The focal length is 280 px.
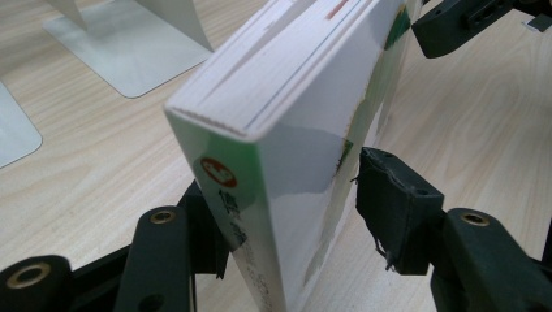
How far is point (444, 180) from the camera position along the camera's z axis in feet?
0.65

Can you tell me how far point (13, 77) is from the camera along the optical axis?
0.21 meters

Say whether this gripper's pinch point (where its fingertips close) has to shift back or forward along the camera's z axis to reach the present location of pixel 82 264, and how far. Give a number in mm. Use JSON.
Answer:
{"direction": "forward", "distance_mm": 28}

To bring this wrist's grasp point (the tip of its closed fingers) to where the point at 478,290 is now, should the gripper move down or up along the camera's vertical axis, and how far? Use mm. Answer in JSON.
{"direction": "down", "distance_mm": 17}

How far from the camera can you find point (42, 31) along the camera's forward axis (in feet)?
0.80

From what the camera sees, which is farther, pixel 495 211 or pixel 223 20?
pixel 223 20

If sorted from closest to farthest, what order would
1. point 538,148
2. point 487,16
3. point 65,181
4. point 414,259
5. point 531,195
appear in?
point 414,259
point 487,16
point 65,181
point 531,195
point 538,148

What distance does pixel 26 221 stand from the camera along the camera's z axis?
150 millimetres

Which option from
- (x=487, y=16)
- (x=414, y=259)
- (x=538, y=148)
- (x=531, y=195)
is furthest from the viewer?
(x=538, y=148)

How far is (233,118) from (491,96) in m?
0.30

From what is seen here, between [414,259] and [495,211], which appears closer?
[414,259]

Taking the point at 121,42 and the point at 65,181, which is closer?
the point at 65,181

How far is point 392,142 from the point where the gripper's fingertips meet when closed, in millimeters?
128

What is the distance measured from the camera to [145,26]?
264mm

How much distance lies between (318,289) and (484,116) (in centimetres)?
21.1

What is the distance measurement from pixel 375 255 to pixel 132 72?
8.75 inches

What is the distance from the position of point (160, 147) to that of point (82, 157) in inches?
1.85

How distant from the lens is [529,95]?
0.869 ft

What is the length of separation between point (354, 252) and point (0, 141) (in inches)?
8.96

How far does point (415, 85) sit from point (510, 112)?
0.278 ft

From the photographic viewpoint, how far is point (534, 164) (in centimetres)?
21.4

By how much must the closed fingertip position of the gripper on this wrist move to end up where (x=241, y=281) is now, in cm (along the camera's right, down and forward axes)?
(-2.7, 5.7, 3.1)

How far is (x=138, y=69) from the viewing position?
0.750ft

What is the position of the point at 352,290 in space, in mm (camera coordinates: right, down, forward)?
(40, 71, 148)

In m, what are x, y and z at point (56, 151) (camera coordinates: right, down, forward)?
(-0.139, -0.003, 0.177)

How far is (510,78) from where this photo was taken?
0.28 metres

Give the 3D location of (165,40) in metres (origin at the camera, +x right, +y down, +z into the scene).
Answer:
(-0.099, -0.104, 0.254)
